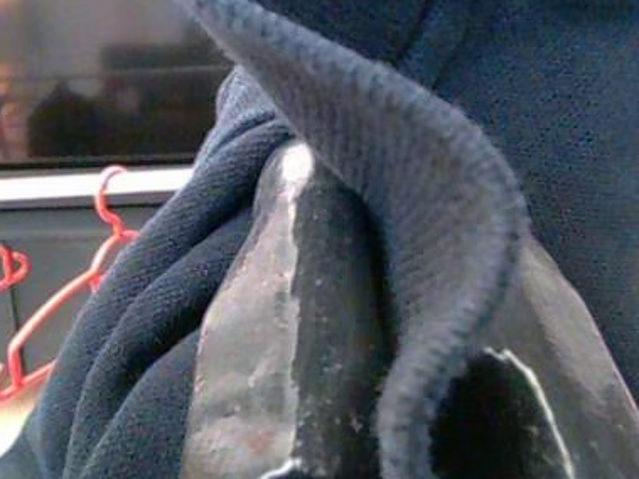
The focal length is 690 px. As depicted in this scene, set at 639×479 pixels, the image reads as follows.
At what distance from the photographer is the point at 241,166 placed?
0.323 ft

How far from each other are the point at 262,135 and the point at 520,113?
0.037 meters

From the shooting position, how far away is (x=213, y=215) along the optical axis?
0.103m

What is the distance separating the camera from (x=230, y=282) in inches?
2.66

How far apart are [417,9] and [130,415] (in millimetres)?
63

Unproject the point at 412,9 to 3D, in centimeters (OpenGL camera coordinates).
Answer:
(1.1, 2.8, -8.1)

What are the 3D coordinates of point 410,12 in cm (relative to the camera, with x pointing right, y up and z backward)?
(1.1, 2.8, -8.2)

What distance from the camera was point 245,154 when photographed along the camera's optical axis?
9.8cm

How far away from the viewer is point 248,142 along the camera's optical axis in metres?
0.098

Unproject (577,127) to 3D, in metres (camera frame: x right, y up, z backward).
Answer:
(0.038, 0.017, -0.101)

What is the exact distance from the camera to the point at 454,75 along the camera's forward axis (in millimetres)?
92

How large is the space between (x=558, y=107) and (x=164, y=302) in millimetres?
64

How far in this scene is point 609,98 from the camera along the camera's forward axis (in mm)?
100

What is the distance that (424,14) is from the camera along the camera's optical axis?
0.275 feet

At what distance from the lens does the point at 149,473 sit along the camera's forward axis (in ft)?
0.287

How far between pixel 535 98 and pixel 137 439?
0.232ft
